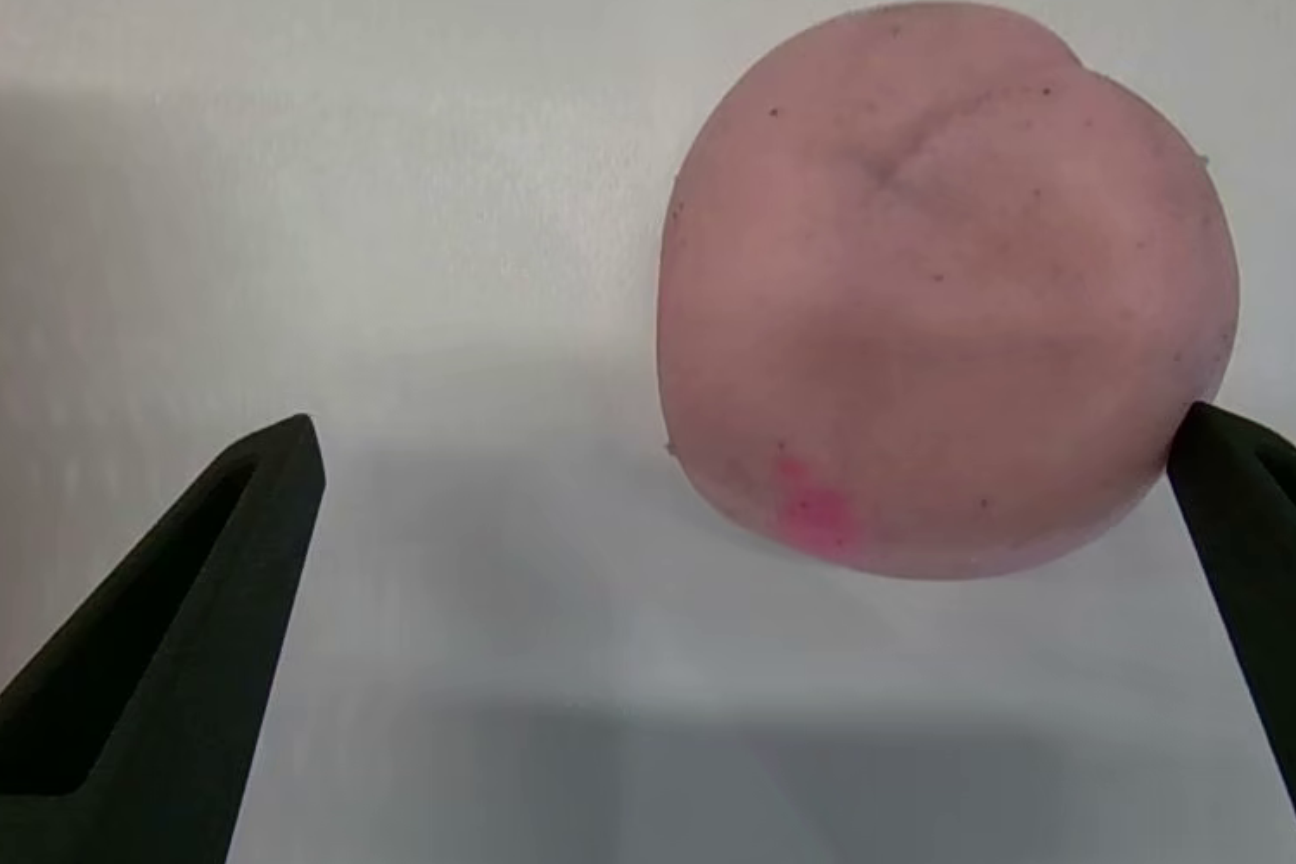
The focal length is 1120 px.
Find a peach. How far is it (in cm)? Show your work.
Location: (940, 289)
Endpoints: (694, 144), (1165, 459)
Apparent size = sqrt((1165 - 694)^2 + (459 - 144)^2) = 567 px
Physical size ≈ 6.8 cm
Depth = focal length * physical size / apparent size = 1120 * 6.8 / 567 = 13.4 cm
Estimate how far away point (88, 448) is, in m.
0.18
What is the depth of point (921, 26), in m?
0.13
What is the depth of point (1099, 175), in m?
0.12
